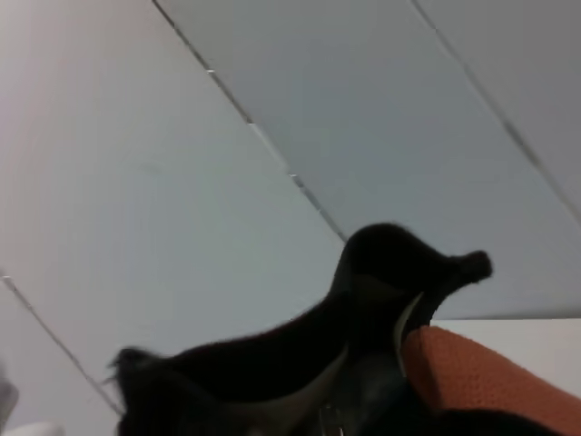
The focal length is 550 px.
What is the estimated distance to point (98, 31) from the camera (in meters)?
0.82

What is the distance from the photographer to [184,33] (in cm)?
87.9

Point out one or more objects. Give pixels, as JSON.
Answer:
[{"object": "strap", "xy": [481, 376]}]

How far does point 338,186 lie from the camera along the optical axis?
2.734 feet

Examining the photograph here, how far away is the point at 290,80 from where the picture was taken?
0.75 metres

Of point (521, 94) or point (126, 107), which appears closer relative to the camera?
point (521, 94)

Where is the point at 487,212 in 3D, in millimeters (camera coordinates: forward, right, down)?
(630, 218, -8)

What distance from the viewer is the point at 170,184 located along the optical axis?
809 millimetres

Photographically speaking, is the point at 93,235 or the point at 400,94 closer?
the point at 400,94

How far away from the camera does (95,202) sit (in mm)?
771

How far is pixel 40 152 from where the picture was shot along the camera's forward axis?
2.495ft

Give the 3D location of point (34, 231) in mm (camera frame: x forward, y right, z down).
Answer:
(740, -349, 16)

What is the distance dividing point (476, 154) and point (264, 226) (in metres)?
0.36

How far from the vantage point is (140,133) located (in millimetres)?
809

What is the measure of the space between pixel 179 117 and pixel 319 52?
26.6 centimetres

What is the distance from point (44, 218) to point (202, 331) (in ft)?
0.87

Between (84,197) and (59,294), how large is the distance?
13.6cm

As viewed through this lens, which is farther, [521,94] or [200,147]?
[200,147]
